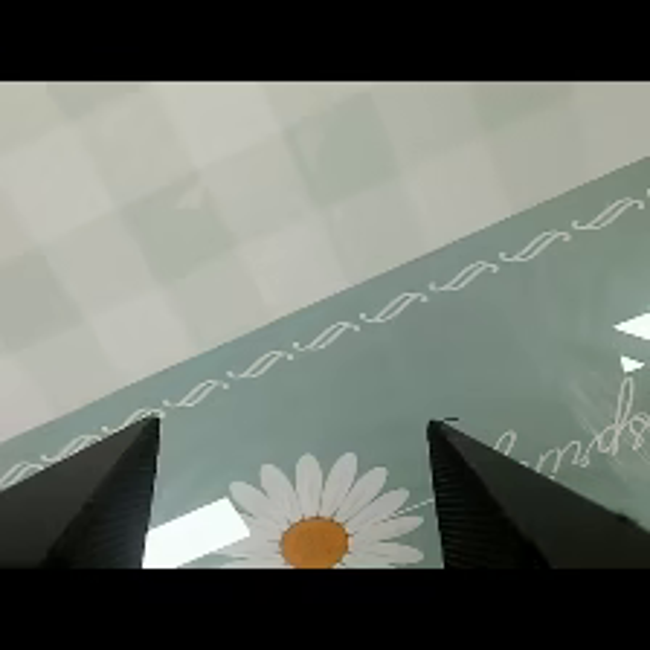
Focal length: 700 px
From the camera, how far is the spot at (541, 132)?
30.4 cm
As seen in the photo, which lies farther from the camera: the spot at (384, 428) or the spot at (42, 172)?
The spot at (384, 428)
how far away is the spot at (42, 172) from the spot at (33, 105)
2.7 cm
